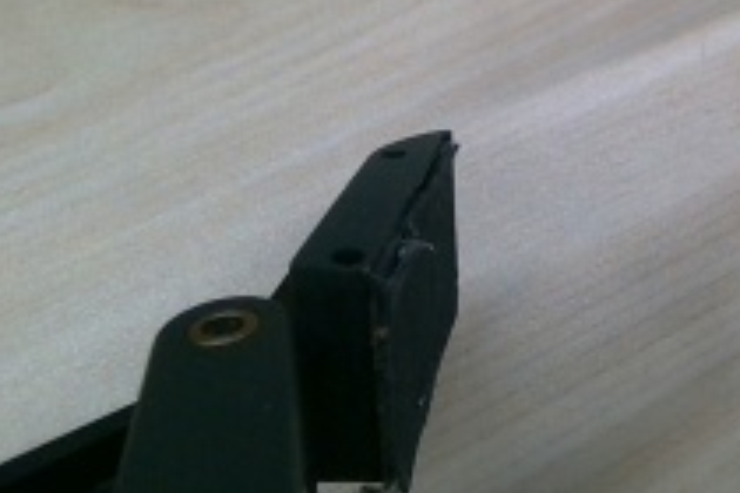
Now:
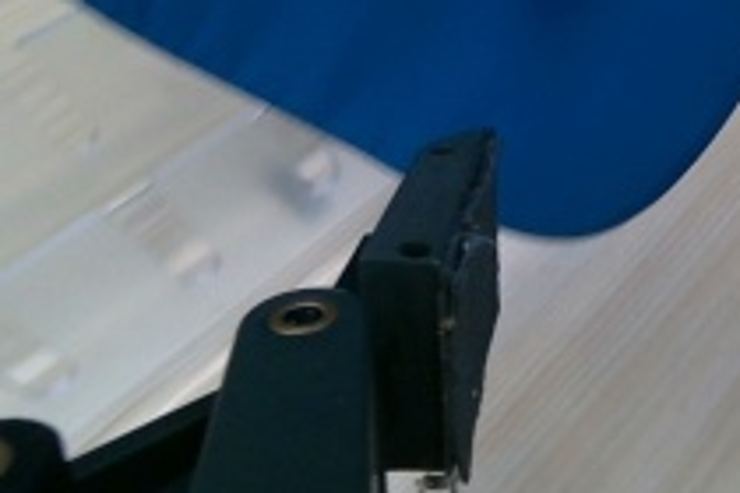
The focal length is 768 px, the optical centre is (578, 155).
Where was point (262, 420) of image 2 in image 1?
on the gripper
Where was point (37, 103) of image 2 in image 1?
out of view
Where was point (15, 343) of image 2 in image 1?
out of view
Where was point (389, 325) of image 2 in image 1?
on the gripper
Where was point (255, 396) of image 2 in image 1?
on the gripper
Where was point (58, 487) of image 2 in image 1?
on the gripper
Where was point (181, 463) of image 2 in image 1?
on the gripper
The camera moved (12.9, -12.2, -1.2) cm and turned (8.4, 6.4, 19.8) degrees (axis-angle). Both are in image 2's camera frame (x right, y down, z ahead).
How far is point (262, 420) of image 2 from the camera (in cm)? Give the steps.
Match in image 1: it moves with the camera, so can't triangulate
Depth ~ 5.8 cm
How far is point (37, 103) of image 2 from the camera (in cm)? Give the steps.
Match in image 1: out of view, so can't triangulate
Depth ~ 20.5 cm
